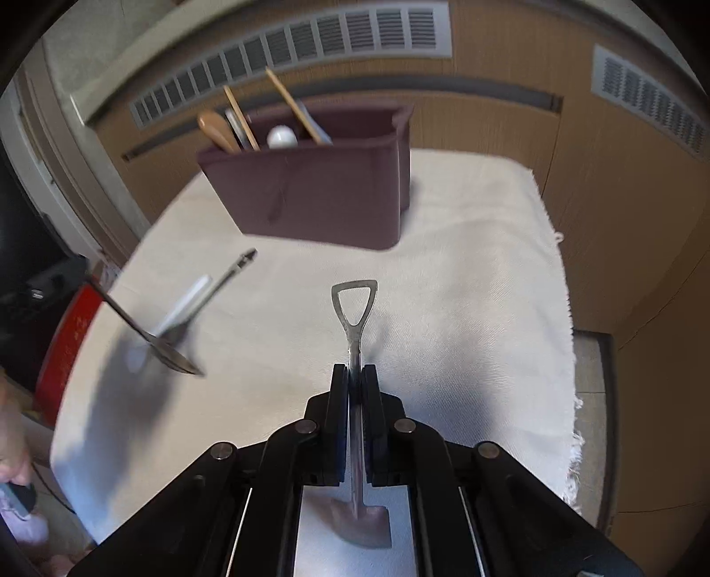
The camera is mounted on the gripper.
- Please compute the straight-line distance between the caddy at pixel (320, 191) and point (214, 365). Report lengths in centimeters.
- ~15.7 centimeters
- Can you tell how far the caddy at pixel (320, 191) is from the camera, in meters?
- ~0.191 meters
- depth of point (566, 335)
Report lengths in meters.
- ~0.156 meters
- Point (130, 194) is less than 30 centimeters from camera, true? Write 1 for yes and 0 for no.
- 0
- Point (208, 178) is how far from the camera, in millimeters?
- ~211 millimeters
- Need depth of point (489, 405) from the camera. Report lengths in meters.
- ~0.139 meters
